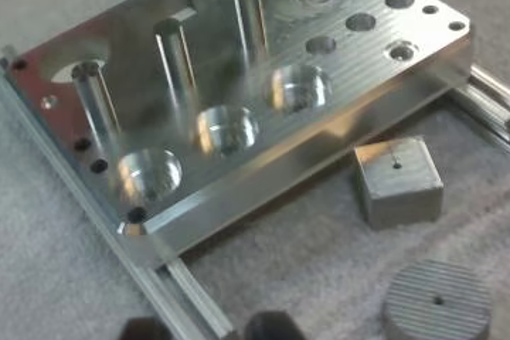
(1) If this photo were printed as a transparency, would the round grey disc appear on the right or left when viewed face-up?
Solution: Right.
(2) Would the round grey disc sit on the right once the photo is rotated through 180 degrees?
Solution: No.
